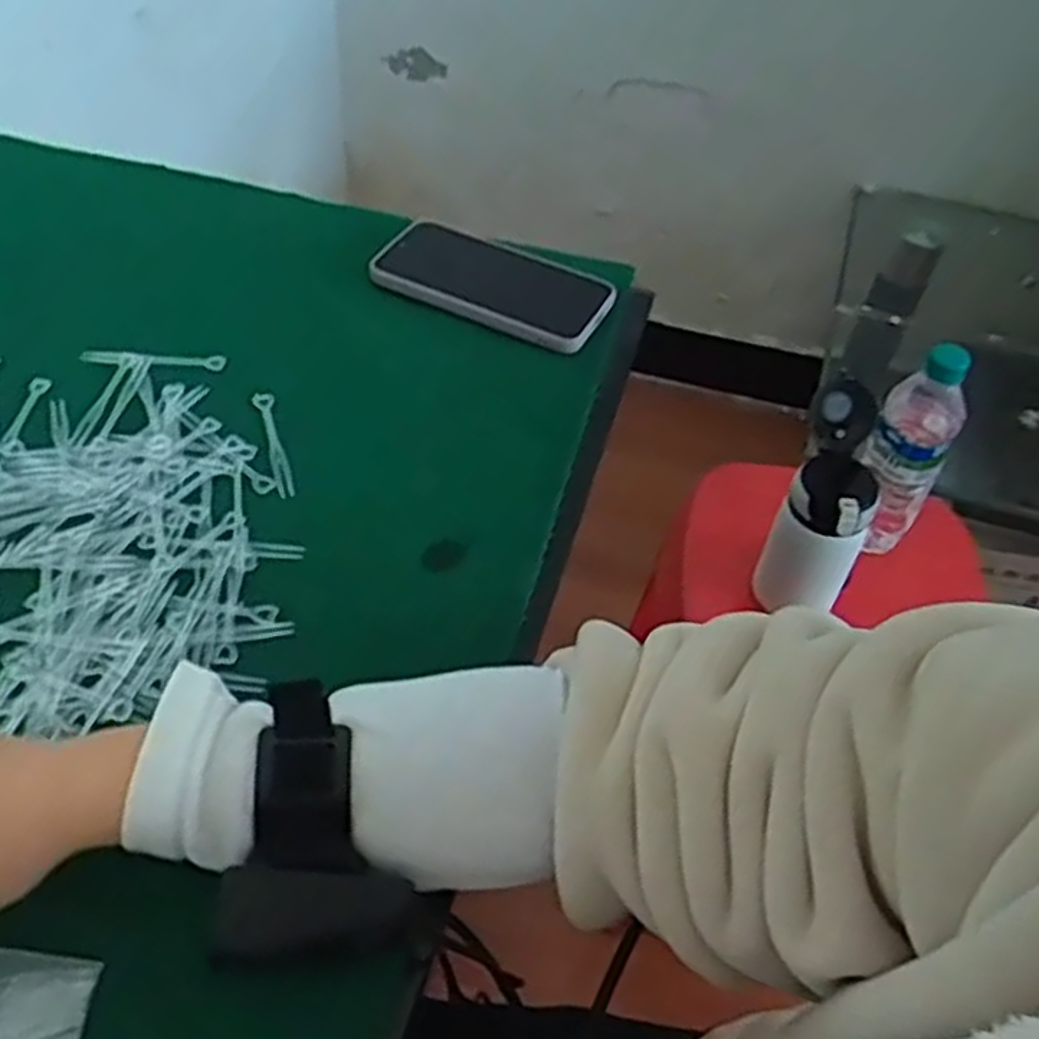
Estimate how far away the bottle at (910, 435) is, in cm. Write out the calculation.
Edge pixels: (966, 348), (864, 552)
Physical size parallel to the image plane ≈ 20.3 cm
Size in pixels = √((966 − 864)² + (552 − 348)²) = 228 px
Focal length ≈ 980 px
Distance = focal length × physical size ÷ size in pixels = 980 × 20.3 ÷ 228 = 87.3 cm
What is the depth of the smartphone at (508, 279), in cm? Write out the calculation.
Edge pixels: (385, 246), (601, 323)
Physical size parallel to the image plane ≈ 15.8 cm
Size in pixels = √((601 − 385)² + (323 − 246)²) = 229 px
Distance = focal length × physical size ÷ size in pixels = 980 × 15.8 ÷ 229 = 67.6 cm
